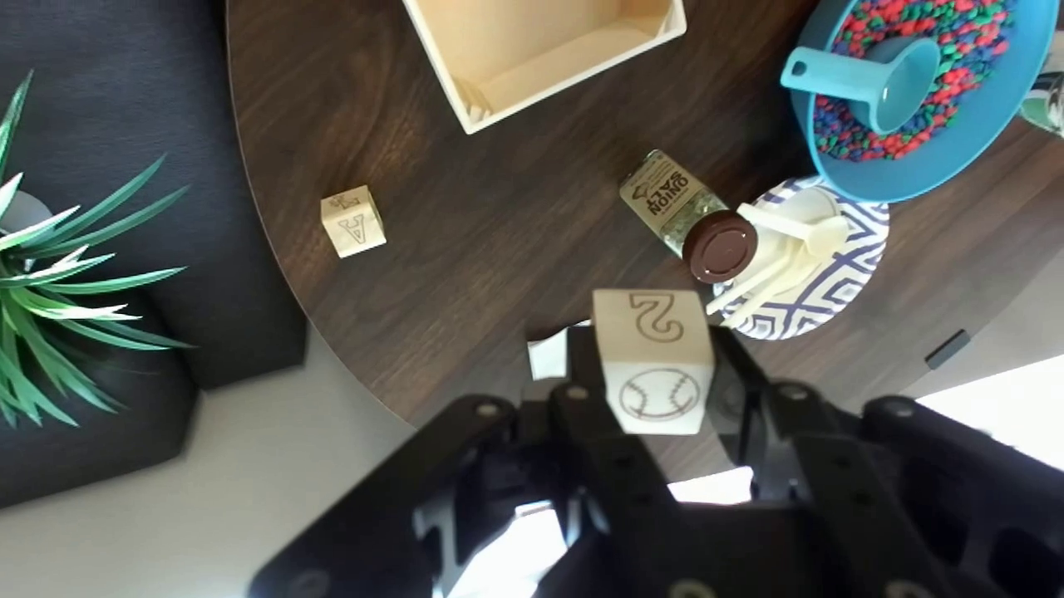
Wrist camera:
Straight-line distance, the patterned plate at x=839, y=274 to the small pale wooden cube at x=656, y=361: 41.1 cm.
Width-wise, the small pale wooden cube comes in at 2.9 cm.
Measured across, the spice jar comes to 4.2 cm.
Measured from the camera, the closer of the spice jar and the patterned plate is the spice jar.
